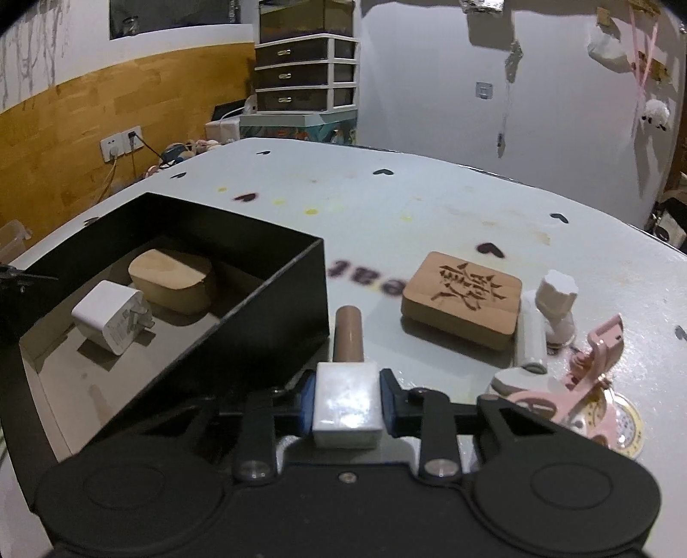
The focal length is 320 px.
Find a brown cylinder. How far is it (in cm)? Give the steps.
Location: (348, 335)
Edges: (334, 333), (362, 333)
Size in pixels = 362 - 334 = 28 px
Real size ≈ 1.5 cm
Depth = focal length · real size / size in pixels = 320 · 1.5 / 28 = 17.1 cm
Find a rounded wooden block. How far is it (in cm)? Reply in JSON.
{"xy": [171, 279], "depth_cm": 20.1}
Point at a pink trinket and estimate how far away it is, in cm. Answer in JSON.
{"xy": [597, 361], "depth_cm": 13.4}
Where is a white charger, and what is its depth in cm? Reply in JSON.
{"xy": [110, 315], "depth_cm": 16.6}
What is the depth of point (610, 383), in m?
0.127
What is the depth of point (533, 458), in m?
0.053
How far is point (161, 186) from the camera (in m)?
0.440
